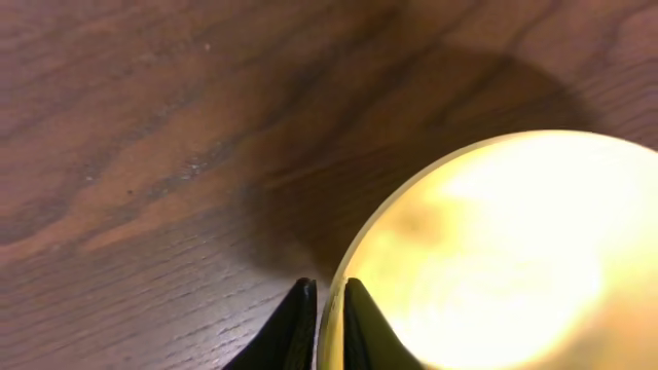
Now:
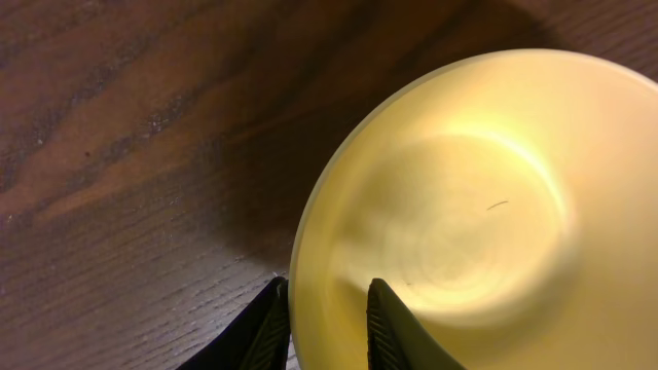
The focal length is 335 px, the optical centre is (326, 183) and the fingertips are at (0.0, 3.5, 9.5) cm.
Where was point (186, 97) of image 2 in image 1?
[226, 143]
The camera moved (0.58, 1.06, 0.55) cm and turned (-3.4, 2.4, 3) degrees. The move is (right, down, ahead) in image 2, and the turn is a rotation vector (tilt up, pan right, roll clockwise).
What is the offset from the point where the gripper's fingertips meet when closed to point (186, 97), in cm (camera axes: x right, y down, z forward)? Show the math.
Same point in image 1: (226, 143)
Lens distortion: small
Corrected for the turn = (226, 143) rotated by (3.4, -2.4, -3) degrees = (207, 128)
Parallax in y = 128 - 97 = 31 px
Pixels from centre = 128 - 183 = -55 px
Depth = (focal length * move down - pixels from centre * move ahead) / parallax = (335 * 1.06 - (-55) * 0.55) / 31 = (355.1 - (-30.25)) / 31 = 385.35 / 31 = 12.4 cm
Right of the camera = (x - centre x) * depth / focal length = (186 - 326) * 12.4 / 335 = -5.2 cm
Down from the camera = (y - centre y) * depth / focal length = (97 - 183) * 12.4 / 335 = -3.2 cm
Offset = (right, down, depth) - fingertips = (-5.2, -3.2, 12.4) - (0.0, 3.5, 9.5) = (-5.2, -6.7, 2.9) cm
Between the fingers? no
